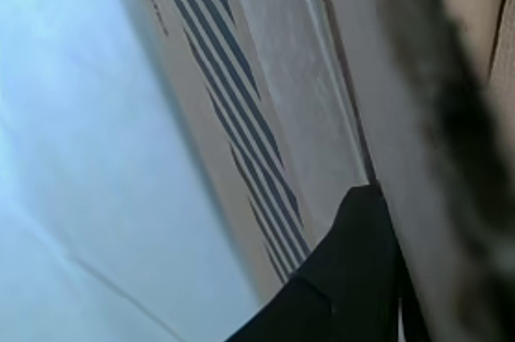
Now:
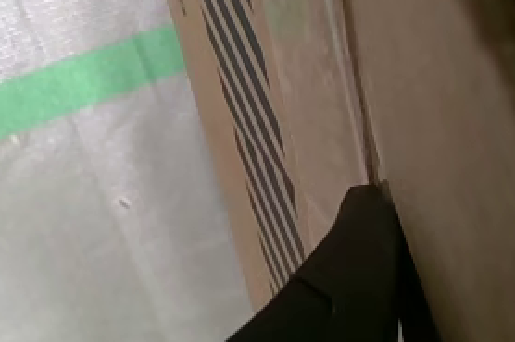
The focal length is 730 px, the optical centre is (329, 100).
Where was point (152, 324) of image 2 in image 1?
[132, 321]
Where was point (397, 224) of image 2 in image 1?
on the gripper
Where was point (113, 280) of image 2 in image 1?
[84, 278]
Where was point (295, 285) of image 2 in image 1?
on the gripper
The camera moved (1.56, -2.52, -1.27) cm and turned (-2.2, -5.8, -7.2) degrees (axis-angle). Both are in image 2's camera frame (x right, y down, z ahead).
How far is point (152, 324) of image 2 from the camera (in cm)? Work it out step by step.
In image 1: (132, 321)
Lens distortion: small
With the camera's turn undone = (132, 321) rotated by (2.2, 5.8, 7.2) degrees = (187, 265)
Disparity in y = 265 - 324 = -59 px
Pixels from centre = 265 - 100 = 165 px
Depth = (focal length * move down - pixels from centre * move ahead) / disparity = (730 * (-2.52) - 165 * (-1.27)) / (-59) = (-1839.6 - (-209.55)) / (-59) = -1630.05 / (-59) = 27.6 cm
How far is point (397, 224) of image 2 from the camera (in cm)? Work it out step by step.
In image 1: it moves with the camera, so can't triangulate
Depth: about 9.0 cm
